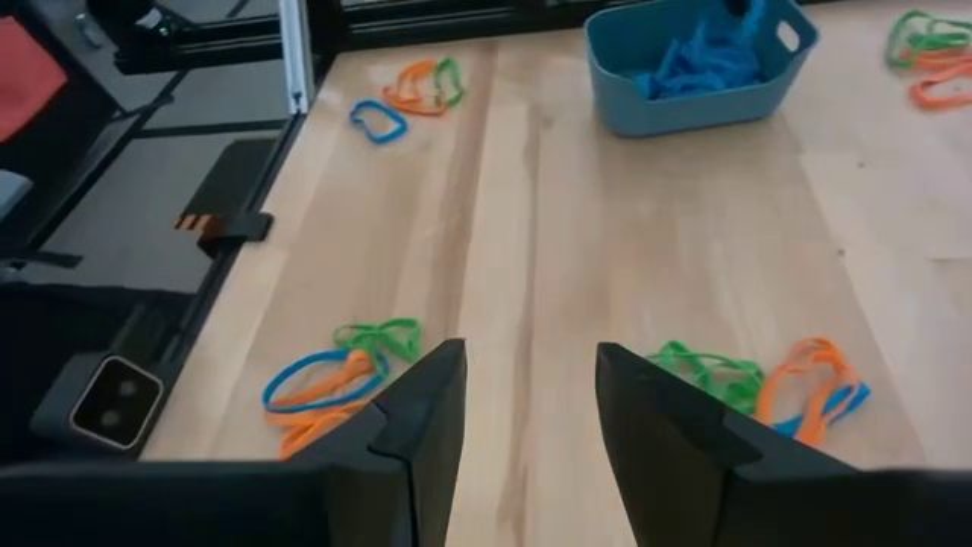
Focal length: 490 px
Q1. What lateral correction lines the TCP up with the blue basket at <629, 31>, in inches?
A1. right: 4.2 inches

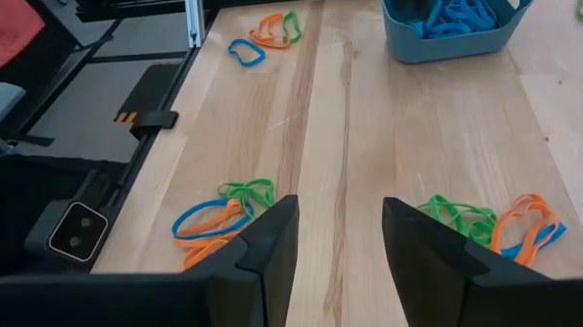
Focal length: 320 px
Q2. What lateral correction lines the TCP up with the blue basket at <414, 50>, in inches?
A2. right: 4.2 inches

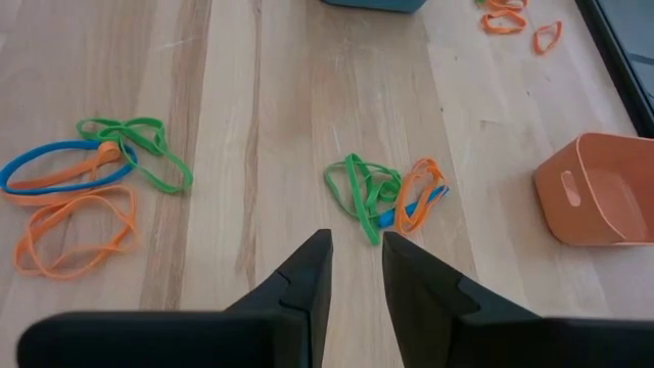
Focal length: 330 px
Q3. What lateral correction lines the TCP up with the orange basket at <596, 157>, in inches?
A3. right: 10.6 inches

